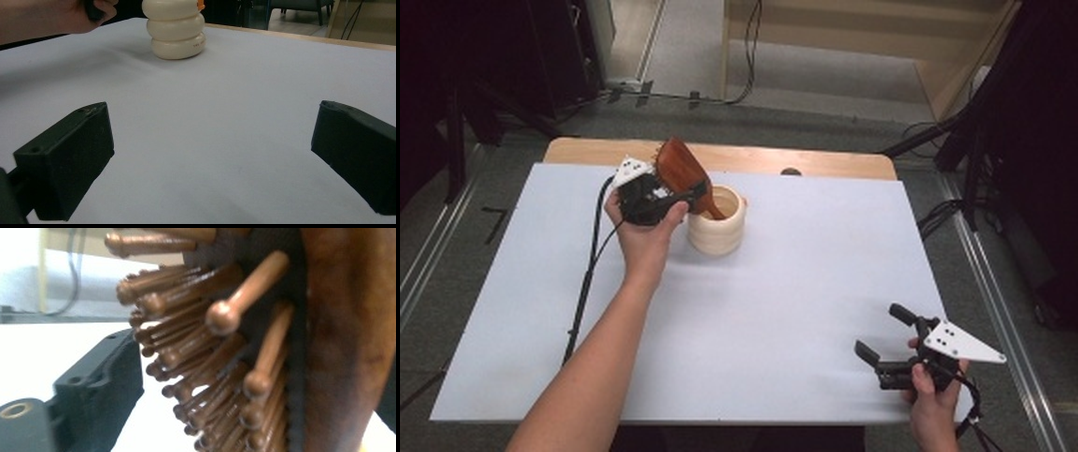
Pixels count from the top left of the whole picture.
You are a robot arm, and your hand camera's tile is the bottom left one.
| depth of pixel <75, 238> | 1.26m. |
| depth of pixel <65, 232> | 1.24m. |
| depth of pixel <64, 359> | 0.28m. |
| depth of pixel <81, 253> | 1.31m. |
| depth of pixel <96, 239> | 1.30m. |
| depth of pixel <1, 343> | 0.28m. |
